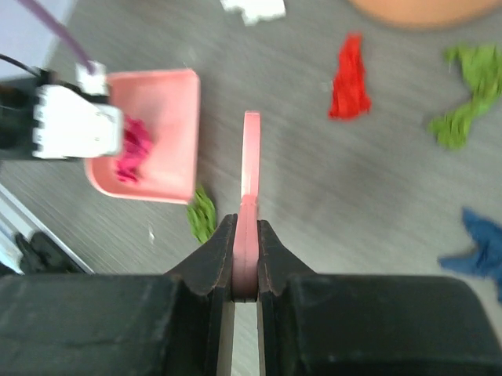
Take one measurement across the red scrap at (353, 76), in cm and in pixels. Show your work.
Real size: about 8.8 cm
Opposite edges: (348, 119), (359, 35)
Size in pixels = sqrt((359 - 348)^2 + (119 - 35)^2) = 85 px
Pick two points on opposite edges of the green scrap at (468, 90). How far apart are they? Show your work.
Real size: about 9.3 cm
Opposite edges: (456, 148), (479, 46)
Size in pixels = sqrt((479 - 456)^2 + (148 - 46)^2) = 105 px
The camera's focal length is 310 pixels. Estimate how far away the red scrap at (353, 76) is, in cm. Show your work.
Depth = focal length * real size / size in pixels = 310 * 8.8 / 85 = 32.1 cm
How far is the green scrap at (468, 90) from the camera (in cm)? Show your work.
Depth = focal length * real size / size in pixels = 310 * 9.3 / 105 = 27.5 cm
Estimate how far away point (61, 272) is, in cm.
44.5
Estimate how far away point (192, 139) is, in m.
0.344
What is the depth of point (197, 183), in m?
0.387
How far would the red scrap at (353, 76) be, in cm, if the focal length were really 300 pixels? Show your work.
Depth = focal length * real size / size in pixels = 300 * 8.8 / 85 = 31.1 cm
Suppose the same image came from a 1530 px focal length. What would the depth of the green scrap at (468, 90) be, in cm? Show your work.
Depth = focal length * real size / size in pixels = 1530 * 9.3 / 105 = 135.5 cm
